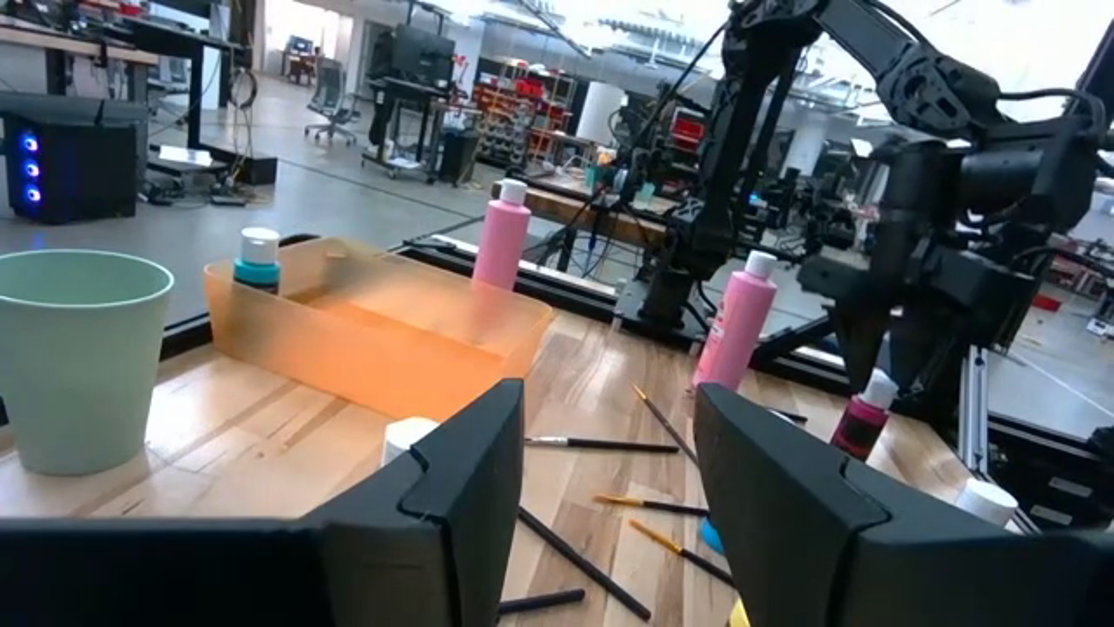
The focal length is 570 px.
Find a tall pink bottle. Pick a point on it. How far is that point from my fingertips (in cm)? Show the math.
Where the fingertips would meet: pixel (613, 417), depth: about 11.0 cm
Tall pink bottle: pixel (749, 296), depth: about 57.5 cm
Ahead = object depth - fingertip depth = 57.5 - 11.0 = 46.5 cm
Right of the fingertips: about 18.2 cm
Down from the fingertips: about -4.1 cm
Total distance = sqrt(ahead^2 + right^2 + down^2) = sqrt(46.5^2 + 18.2^2 + (-4.1)^2) = 50.1 cm
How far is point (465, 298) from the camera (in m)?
0.628
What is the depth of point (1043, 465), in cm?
75.7
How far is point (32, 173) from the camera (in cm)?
252.5
